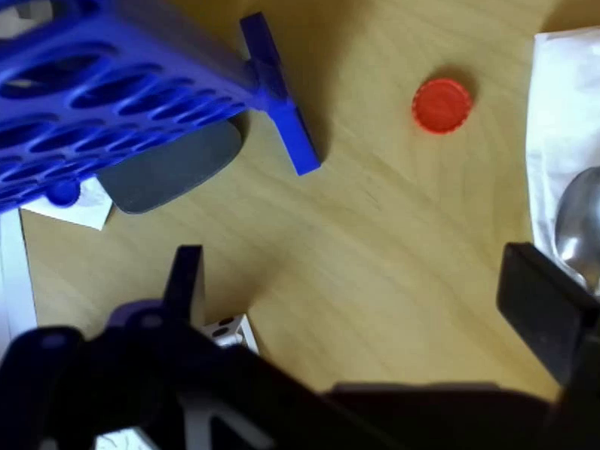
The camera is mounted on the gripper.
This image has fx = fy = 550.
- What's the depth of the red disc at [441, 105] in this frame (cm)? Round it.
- The camera is 32 cm from the red disc at [441, 105].
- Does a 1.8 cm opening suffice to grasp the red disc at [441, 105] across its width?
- no
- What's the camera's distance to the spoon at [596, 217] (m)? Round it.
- 0.29 m from the camera.
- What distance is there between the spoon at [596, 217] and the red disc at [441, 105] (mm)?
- About 101 mm.
